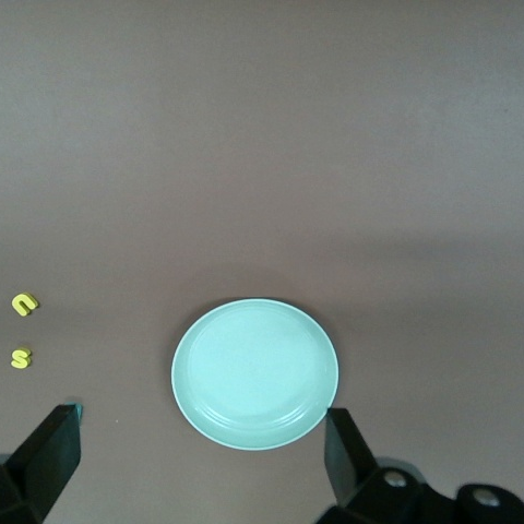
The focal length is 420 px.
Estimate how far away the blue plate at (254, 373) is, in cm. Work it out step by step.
Actual size ≈ 19.7 cm
Edges: (171, 374), (337, 374)
Size in pixels = 337 − 171 = 166 px
Depth = focal length × actual size / size in pixels = 420 × 19.7 / 166 = 49.8 cm
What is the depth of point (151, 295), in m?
0.503
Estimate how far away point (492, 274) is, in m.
0.492
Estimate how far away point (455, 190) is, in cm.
47.0
